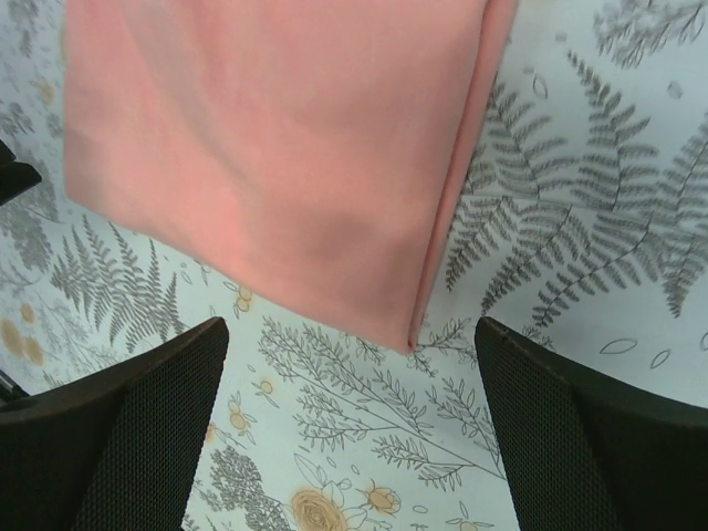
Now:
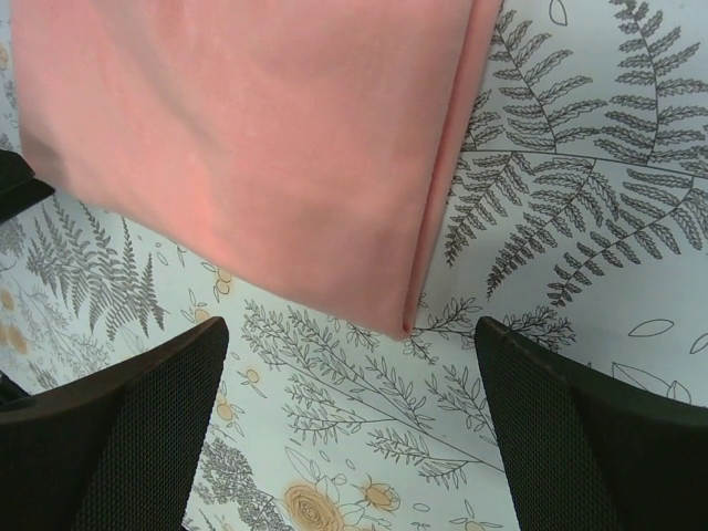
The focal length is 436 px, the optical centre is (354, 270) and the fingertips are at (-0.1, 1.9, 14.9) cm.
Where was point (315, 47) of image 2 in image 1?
[341, 107]
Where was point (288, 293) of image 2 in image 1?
[304, 309]
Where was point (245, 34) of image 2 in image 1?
[280, 92]
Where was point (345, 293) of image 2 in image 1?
[358, 312]
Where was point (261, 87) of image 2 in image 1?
[292, 136]
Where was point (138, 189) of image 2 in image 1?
[173, 216]
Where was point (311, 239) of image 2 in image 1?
[329, 263]
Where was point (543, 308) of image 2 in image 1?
[529, 328]
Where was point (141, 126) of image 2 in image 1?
[178, 161]
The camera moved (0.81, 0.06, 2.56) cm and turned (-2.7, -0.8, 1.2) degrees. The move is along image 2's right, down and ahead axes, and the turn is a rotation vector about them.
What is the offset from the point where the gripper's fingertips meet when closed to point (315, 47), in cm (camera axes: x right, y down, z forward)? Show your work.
In image 1: (341, 107)
Lens distortion: small
With the camera's turn undone = (341, 107) rotated by (2.7, 0.8, -1.2) degrees = (343, 83)
Parallax in y = 83 - 47 = 36 px
Pixels from centre = 83 - 270 = -187 px
Depth = (focal length * move down - pixels from centre * move ahead) / parallax = (436 * 0.06 - (-187) * 2.56) / 36 = (26.16 - (-478.72)) / 36 = 504.88 / 36 = 14.0 cm
Right of the camera = (x - centre x) * depth / focal length = (315 - 354) * 14.0 / 436 = -1.3 cm
Down from the camera = (y - centre y) * depth / focal length = (47 - 270) * 14.0 / 436 = -7.2 cm
From the fingertips = (right, down, depth) - fingertips = (-1.3, -7.2, 14.0) - (-0.1, 1.9, 14.9) = (-1.2, -9.1, -0.9) cm
Is that point where the fingertips would close? no
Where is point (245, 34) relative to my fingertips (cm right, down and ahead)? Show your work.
In image 1: (280, 92)
Lens distortion: small
With the camera's turn undone = (280, 92) rotated by (2.7, 0.8, -1.2) degrees = (281, 70)
Parallax in x = 281 - 245 = 36 px
Pixels from centre = 281 - 354 = -73 px
Depth = (focal length * move right - pixels from centre * move ahead) / parallax = (436 * 0.81 - (-73) * 2.56) / 36 = (353.16 - (-186.88)) / 36 = 540.04 / 36 = 15.0 cm
Right of the camera = (x - centre x) * depth / focal length = (245 - 354) * 15.0 / 436 = -3.8 cm
Down from the camera = (y - centre y) * depth / focal length = (34 - 270) * 15.0 / 436 = -8.1 cm
From the fingertips = (right, down, depth) - fingertips = (-3.8, -8.1, 15.0) - (-0.1, 1.9, 14.9) = (-3.7, -10.0, 0.1) cm
Is that point where the fingertips would close? no
